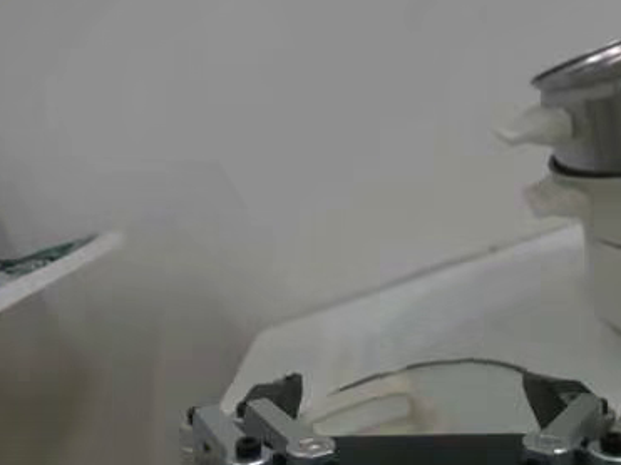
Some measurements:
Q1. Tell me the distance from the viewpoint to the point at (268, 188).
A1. about 77 centimeters

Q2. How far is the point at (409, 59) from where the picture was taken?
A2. about 70 centimeters

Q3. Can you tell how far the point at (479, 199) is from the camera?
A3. about 73 centimeters

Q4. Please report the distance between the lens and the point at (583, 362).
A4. about 41 centimeters

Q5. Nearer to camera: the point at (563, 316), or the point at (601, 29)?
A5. the point at (563, 316)

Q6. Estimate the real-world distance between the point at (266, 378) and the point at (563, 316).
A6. about 33 centimeters

